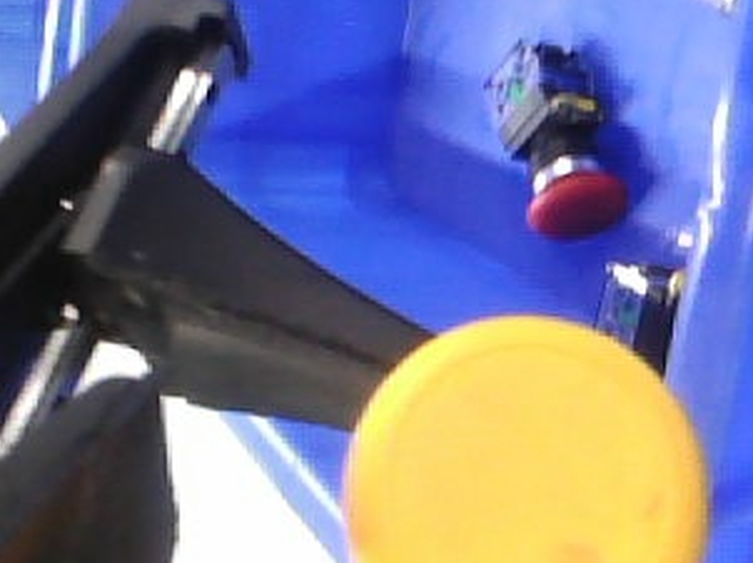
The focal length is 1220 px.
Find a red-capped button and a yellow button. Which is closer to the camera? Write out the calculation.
Red-capped button: pixel (582, 205), depth ≈ 46.4 cm
Yellow button: pixel (527, 474), depth ≈ 12.6 cm
Depths: 12.6 < 46.4
Answer: yellow button
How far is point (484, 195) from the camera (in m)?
0.549
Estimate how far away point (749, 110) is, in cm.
19.7
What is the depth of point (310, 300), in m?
0.174
